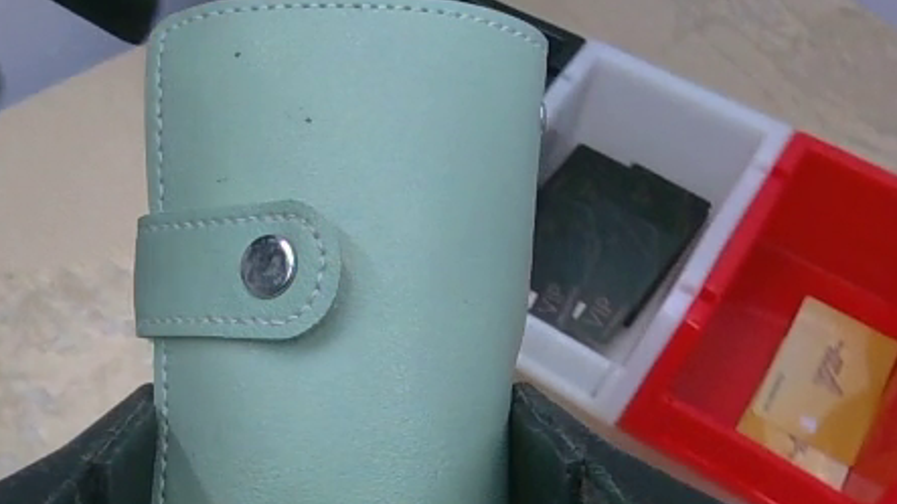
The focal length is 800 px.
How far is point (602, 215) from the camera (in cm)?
47.0
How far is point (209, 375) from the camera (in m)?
0.124
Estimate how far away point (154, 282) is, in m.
0.133
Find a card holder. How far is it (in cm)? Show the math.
Position in the image: (345, 140)
Edge pixels: (135, 298), (521, 322)
Size in pixels = sqrt((521 - 135)^2 + (322 - 298)^2) = 387 px
Physical size ≈ 6.6 cm
Depth = focal length * physical size / size in pixels = 800 * 6.6 / 387 = 13.6 cm
